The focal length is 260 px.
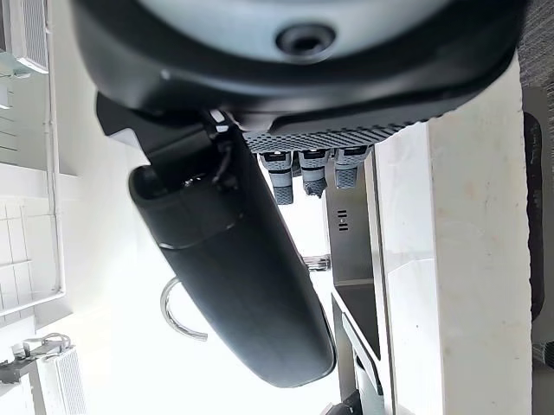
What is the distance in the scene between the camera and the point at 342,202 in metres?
0.541

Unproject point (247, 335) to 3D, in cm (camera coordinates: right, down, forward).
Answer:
(-0.8, 3.3, 7.1)

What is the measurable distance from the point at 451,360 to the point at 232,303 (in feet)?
0.541

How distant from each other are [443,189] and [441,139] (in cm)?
2.8

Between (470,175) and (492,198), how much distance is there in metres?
0.018

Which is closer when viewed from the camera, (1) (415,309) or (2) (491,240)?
(2) (491,240)

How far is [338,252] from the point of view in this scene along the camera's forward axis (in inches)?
21.65

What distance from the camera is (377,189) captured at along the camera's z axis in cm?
23.9

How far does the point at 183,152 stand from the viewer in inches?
2.16

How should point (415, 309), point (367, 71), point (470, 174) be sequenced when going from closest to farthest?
point (367, 71) < point (470, 174) < point (415, 309)

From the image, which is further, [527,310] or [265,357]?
[527,310]

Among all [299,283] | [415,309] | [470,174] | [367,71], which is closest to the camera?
[367,71]

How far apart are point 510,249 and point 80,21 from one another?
0.201 metres

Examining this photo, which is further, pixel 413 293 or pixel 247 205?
pixel 413 293

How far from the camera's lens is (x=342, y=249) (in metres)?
0.548

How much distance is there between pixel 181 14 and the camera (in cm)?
3.9

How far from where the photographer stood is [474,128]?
0.143m

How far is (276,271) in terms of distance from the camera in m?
0.065

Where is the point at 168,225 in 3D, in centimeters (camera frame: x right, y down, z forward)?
(-2.4, 0.2, 5.7)

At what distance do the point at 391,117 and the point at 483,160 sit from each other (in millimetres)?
120

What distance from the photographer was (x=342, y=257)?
0.549m

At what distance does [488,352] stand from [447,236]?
0.244ft

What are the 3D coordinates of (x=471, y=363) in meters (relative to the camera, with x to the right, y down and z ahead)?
(0.117, 0.089, 0.157)
